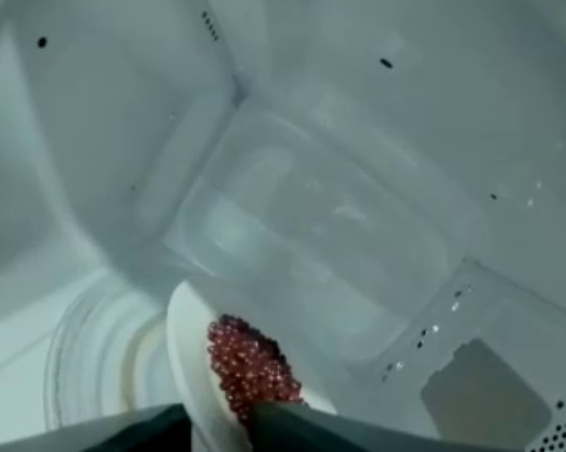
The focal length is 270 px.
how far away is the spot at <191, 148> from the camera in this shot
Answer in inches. 8.7
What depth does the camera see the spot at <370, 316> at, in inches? 11.4
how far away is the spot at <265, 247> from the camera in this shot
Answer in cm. 27.9
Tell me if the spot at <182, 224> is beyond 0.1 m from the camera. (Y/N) Y
